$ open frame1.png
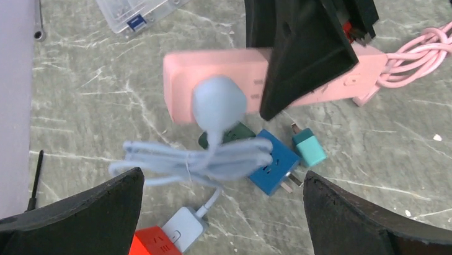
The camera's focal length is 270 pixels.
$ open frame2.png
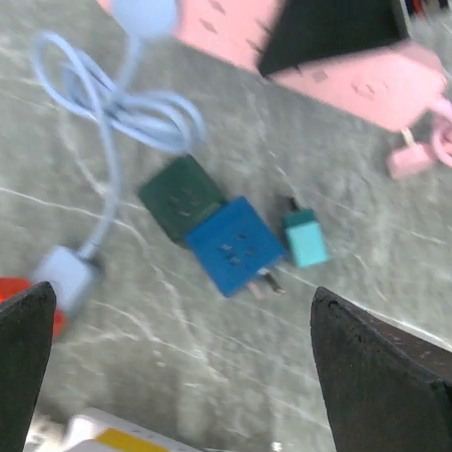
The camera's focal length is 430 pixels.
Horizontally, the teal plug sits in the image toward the right.
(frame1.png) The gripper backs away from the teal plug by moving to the left.
